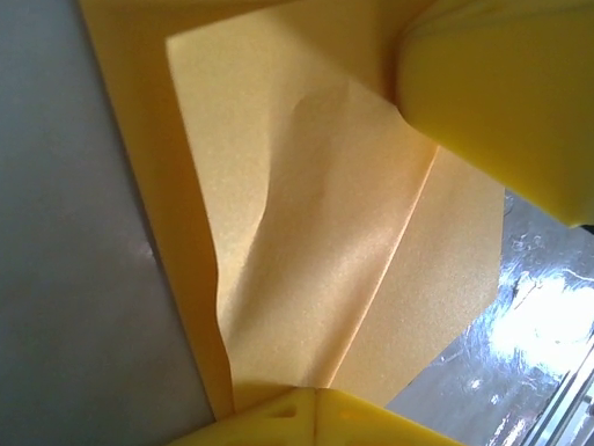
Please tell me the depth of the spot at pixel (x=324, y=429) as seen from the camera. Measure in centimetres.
About 7.2 centimetres.
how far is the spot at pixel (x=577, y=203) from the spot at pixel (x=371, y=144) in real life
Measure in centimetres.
~3.5 centimetres
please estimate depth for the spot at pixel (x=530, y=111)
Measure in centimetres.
Roughly 6.4 centimetres.
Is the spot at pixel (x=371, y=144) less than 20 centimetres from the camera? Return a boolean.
True
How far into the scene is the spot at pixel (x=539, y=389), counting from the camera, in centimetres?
The camera is 20.6 centimetres from the spot at pixel (x=539, y=389).
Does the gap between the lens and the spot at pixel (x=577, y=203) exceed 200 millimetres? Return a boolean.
False
